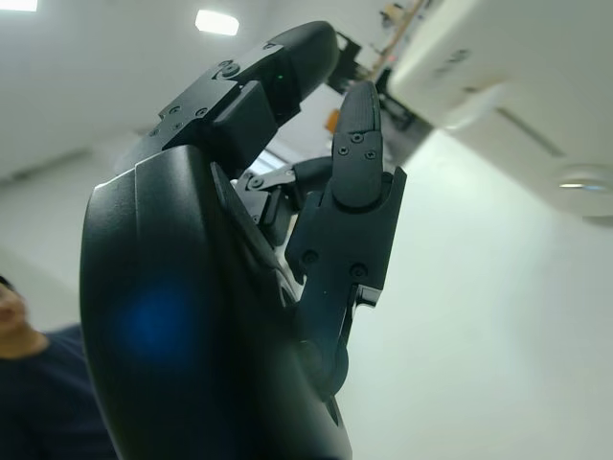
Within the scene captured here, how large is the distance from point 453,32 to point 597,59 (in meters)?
0.059

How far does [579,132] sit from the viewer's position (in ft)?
0.454

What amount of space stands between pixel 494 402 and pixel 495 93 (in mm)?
197

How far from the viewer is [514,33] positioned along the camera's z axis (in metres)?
0.120

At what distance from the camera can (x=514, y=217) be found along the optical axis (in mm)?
263

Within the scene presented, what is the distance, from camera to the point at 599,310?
0.164 metres

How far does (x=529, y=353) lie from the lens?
189 millimetres

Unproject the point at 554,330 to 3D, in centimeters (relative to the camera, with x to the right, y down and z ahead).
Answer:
(16.5, 7.0, 18.2)

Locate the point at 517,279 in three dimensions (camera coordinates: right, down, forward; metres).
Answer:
(0.175, 0.045, 0.227)

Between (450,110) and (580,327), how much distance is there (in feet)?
0.503

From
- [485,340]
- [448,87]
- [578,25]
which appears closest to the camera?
[578,25]

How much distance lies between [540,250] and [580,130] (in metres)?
0.118

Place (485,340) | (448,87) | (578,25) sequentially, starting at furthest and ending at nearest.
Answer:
(485,340) > (448,87) > (578,25)

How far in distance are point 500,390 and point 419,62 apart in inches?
8.65

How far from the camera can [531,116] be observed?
0.148m

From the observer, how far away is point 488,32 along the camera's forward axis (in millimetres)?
125

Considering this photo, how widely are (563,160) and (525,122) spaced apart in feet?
0.105

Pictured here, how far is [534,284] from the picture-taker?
0.692 ft

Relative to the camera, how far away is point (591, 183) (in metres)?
0.149

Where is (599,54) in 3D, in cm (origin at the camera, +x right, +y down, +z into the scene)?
(12.2, -6.9, 11.0)

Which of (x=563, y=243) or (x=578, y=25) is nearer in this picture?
(x=578, y=25)

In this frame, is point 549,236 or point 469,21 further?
point 549,236

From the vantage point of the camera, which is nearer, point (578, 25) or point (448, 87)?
point (578, 25)
